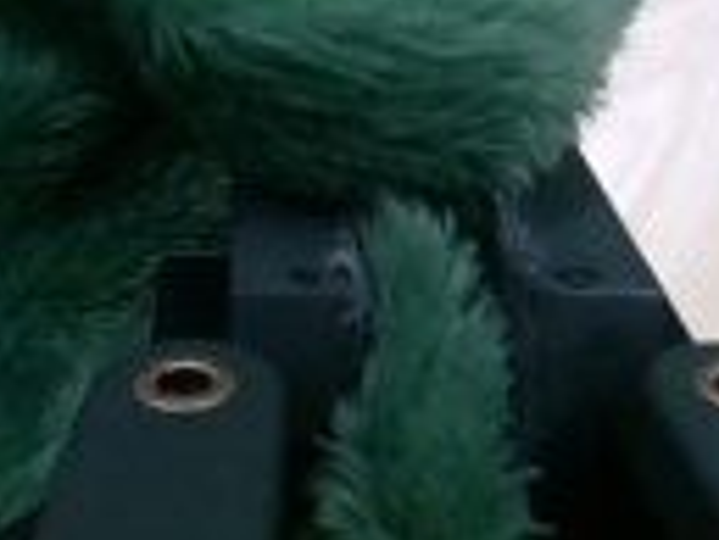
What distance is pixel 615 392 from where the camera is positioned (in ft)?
0.279

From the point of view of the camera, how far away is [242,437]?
71 mm

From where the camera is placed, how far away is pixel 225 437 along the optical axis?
7.1cm

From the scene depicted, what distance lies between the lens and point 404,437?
0.081 meters

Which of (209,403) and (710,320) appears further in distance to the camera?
(710,320)

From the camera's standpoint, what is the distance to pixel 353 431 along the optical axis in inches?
3.25

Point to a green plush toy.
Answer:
(164,91)

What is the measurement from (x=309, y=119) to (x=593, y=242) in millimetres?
22

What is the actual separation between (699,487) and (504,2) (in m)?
0.037

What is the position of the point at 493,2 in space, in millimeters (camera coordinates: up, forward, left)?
(20, 88, -10)

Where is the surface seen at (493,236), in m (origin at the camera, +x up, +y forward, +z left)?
(0.003, 0.090, -0.010)

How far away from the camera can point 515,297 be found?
0.086 meters

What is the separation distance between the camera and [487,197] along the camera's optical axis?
0.302ft

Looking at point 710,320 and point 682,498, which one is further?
point 710,320

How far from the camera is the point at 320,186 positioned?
3.65 inches

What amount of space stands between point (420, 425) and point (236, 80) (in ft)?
0.092
